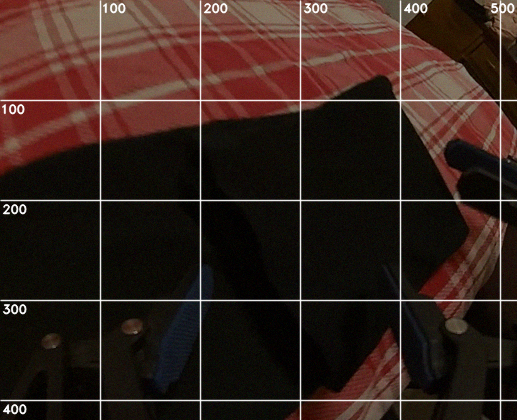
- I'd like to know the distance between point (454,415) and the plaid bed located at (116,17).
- About 26 cm
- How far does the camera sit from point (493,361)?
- About 6 cm
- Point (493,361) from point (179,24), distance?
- About 26 cm
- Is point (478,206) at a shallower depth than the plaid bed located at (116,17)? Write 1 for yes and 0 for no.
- 1
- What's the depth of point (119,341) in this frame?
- About 7 cm
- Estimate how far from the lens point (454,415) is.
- About 4 cm
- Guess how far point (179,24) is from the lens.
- About 19 cm
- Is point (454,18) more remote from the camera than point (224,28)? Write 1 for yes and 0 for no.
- 1
